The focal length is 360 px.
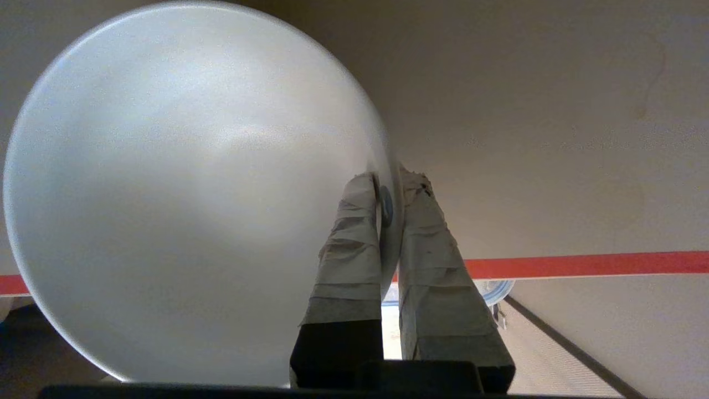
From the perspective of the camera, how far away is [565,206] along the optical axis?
0.16m

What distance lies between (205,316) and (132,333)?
26 millimetres

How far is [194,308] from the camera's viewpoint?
145 mm

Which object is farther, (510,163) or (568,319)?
(568,319)

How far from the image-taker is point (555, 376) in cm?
33.4

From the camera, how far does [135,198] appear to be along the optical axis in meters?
0.14

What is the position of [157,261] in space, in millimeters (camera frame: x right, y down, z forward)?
(-81, 25, 146)

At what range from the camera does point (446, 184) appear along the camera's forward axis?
0.519ft

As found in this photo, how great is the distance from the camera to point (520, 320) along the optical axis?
0.40 meters

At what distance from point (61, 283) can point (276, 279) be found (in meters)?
0.07

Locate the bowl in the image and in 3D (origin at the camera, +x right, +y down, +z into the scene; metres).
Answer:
[189, 194], at (-0.072, -0.003, 0.155)

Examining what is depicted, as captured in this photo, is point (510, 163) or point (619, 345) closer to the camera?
point (510, 163)

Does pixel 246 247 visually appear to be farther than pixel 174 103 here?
Yes

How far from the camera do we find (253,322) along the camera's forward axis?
0.15 meters

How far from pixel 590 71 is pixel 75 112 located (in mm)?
201

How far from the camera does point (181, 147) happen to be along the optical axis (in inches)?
5.87

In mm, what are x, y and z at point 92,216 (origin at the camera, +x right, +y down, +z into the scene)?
(-97, 6, 131)

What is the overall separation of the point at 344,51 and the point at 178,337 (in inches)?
5.34
